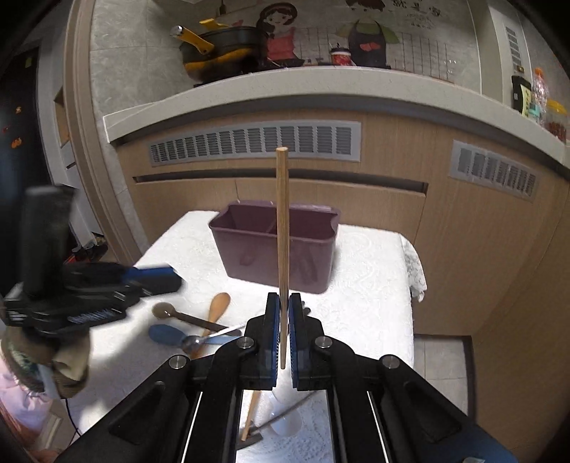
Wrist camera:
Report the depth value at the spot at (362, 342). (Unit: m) Looks like 0.256 m.
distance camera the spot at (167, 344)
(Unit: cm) Approximately 26.4 cm.
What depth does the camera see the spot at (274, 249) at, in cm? Approximately 29.8 cm.
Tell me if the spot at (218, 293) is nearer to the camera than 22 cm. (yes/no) No
